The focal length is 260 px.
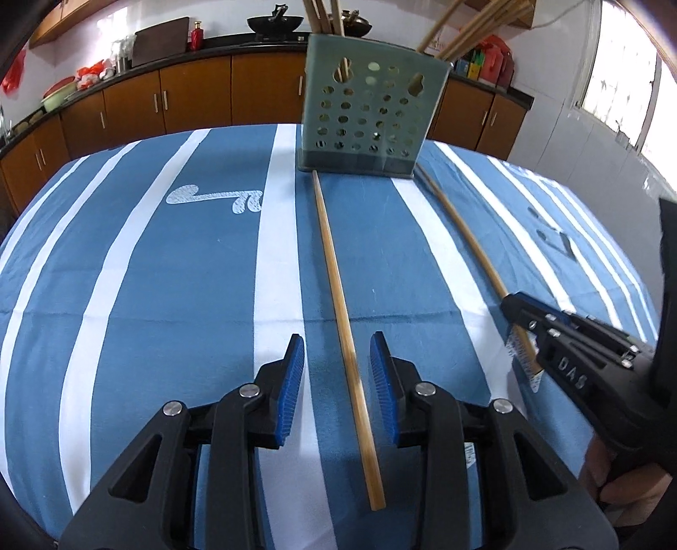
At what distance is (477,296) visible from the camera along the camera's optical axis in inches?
6.84

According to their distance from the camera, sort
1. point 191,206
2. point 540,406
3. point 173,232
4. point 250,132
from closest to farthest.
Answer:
point 540,406 < point 173,232 < point 191,206 < point 250,132

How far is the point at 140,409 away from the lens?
0.092 m

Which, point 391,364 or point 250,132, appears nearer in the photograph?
point 391,364

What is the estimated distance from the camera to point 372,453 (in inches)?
3.93

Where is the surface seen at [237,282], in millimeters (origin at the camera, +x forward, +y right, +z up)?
(154, -62, -5)

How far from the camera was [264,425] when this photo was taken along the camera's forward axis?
65 mm

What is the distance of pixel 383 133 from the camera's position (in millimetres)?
229

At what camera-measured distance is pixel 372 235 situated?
19.9cm

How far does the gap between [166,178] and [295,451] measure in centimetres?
27.5

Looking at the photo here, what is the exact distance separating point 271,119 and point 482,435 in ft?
4.690

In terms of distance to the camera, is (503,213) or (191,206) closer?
(191,206)

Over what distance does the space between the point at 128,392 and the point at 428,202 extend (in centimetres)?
28.8

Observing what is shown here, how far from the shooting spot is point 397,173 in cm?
26.8

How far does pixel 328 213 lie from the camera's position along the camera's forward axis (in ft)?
0.689

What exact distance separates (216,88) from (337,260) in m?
1.304

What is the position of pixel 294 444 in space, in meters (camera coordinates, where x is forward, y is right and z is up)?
(0.100, -0.020, -0.078)
